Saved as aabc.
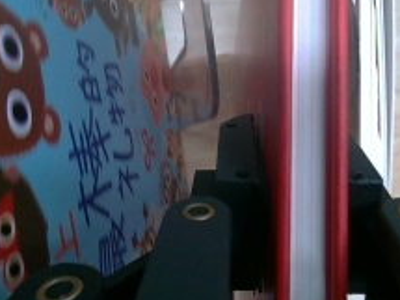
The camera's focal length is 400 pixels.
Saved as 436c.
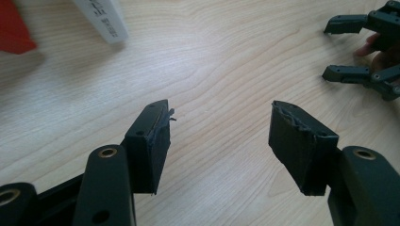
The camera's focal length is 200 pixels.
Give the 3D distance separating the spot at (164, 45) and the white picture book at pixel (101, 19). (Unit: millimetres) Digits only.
60

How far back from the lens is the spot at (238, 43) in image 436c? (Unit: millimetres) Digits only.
203

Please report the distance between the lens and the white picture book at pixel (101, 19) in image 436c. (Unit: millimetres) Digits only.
115

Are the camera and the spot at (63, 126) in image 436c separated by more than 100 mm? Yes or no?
Yes.

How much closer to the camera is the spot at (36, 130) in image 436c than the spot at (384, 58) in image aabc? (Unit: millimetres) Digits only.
83

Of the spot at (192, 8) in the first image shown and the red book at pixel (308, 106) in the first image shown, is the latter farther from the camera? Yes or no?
No.

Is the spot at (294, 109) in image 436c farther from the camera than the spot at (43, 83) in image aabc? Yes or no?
No.

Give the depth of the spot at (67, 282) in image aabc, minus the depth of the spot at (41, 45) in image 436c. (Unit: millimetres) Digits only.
-67

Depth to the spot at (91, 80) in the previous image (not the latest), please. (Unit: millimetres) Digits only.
169

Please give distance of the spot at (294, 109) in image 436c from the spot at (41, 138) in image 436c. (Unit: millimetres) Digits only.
142

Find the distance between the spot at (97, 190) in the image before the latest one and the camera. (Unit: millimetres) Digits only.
162

